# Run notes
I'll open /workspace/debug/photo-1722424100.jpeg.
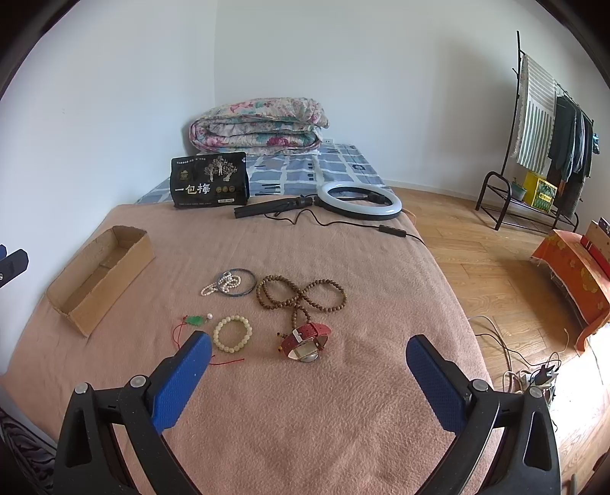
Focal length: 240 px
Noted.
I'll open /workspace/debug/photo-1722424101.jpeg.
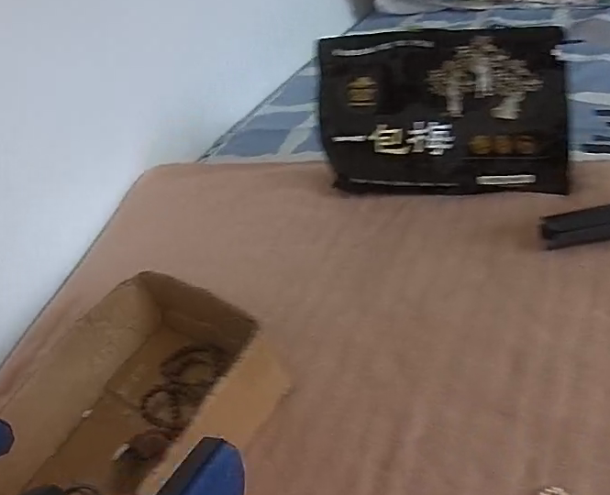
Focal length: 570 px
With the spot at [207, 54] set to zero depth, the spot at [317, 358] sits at -40.8 centimeters.
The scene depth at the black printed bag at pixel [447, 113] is 48.5 centimeters.
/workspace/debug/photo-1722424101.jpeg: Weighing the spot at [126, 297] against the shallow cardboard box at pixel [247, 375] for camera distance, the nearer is the shallow cardboard box at pixel [247, 375].
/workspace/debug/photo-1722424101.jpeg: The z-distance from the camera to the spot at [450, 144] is 49.1 centimeters.
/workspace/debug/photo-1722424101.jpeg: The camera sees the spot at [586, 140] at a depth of 54.8 centimeters.
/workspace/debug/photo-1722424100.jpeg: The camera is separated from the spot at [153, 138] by 78.3 centimeters.
